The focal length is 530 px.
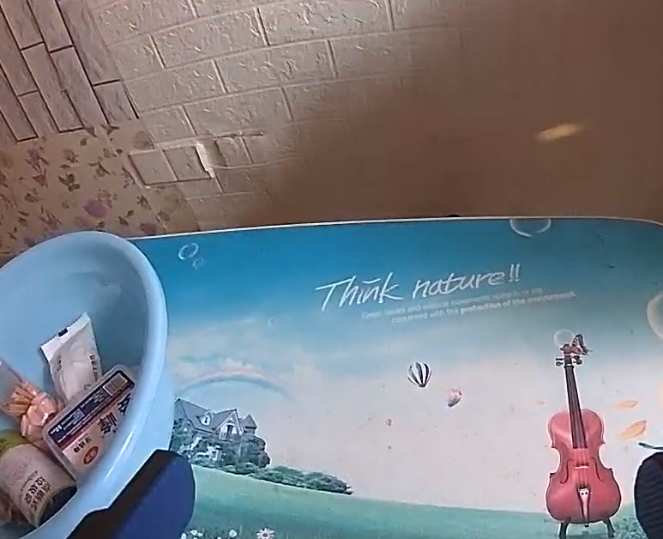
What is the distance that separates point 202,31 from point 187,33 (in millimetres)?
29

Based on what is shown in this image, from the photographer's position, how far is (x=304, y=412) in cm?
34.6

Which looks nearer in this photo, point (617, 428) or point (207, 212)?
point (617, 428)

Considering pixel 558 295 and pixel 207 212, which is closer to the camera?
pixel 558 295

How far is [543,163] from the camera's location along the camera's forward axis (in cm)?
85.5

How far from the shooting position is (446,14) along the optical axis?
686 mm

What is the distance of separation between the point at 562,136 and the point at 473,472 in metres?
0.69

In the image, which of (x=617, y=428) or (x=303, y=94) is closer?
(x=617, y=428)

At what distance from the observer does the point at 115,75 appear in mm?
867

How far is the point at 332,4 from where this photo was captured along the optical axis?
71.1cm

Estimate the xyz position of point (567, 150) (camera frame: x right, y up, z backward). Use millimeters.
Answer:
(398, 210, -821)

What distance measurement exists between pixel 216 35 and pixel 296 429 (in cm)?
67.7

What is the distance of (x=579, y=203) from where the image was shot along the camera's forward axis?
90.5 cm

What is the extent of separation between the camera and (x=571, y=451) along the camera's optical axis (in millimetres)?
282

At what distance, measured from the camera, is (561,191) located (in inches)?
35.11

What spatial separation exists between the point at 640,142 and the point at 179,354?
2.592ft

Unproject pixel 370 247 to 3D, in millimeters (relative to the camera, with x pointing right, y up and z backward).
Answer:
(32, 18, -432)
